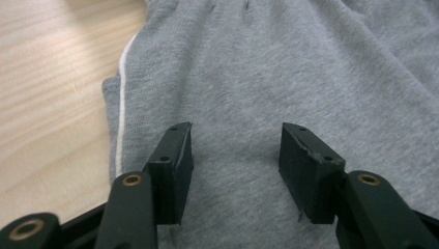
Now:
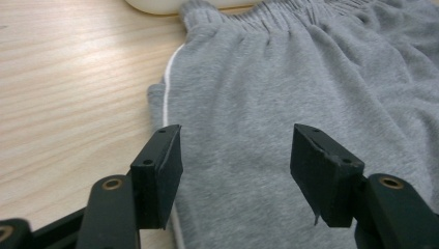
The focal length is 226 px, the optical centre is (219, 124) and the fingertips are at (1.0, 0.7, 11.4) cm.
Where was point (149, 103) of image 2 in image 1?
[104, 101]
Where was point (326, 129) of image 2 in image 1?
[328, 100]
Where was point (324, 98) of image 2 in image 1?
[321, 62]
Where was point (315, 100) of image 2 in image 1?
[310, 66]
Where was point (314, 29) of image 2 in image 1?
out of view
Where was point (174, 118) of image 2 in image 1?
[133, 116]
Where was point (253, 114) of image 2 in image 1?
[233, 95]
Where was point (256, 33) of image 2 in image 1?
out of view
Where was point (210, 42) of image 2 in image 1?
[172, 17]
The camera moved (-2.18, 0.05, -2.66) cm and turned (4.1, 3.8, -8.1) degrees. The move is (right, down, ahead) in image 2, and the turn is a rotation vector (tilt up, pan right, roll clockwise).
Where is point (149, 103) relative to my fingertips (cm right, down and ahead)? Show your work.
In image 1: (104, 101)
Lens distortion: small
Corrected for the turn = (104, 101) rotated by (-4.1, -3.8, 8.1) degrees = (89, 99)
Parallax in x = 89 - 149 = -60 px
Pixels from centre = 89 - 219 = -130 px
Depth = (focal length · move right - pixels from centre · move ahead) / parallax = (226 · (-2.18) - (-130) · (-2.66)) / (-60) = (-492.68 - 345.8) / (-60) = -838.48 / (-60) = 14.0 cm
Right of the camera = (x - centre x) · depth / focal length = (149 - 219) · 14.0 / 226 = -4.3 cm
Down from the camera = (y - centre y) · depth / focal length = (103 - 124) · 14.0 / 226 = -1.3 cm
From the fingertips = (right, down, depth) - fingertips = (-4.3, -1.3, 14.0) - (1.0, 0.7, 11.4) = (-5.3, -2.0, 2.6) cm
Would closing now pinch that exact spot? no
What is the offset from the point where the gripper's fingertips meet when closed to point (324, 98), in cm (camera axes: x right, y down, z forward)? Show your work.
In image 1: (321, 62)
Lens distortion: small
Corrected for the turn = (321, 62) rotated by (-4.1, -3.8, 8.1) degrees = (308, 94)
Parallax in x = 308 - 324 = -16 px
Pixels from centre = 308 - 219 = 89 px
Depth = (focal length · move right - pixels from centre · move ahead) / parallax = (226 · (-2.18) - 89 · (-2.66)) / (-16) = (-492.68 - (-236.74)) / (-16) = -255.94 / (-16) = 16.0 cm
Right of the camera = (x - centre x) · depth / focal length = (324 - 219) · 16.0 / 226 = 7.4 cm
Down from the camera = (y - centre y) · depth / focal length = (98 - 124) · 16.0 / 226 = -1.8 cm
From the fingertips = (right, down, depth) - fingertips = (7.4, -1.8, 16.0) - (1.0, 0.7, 11.4) = (6.4, -2.5, 4.6) cm
Would closing now pinch that exact spot? no
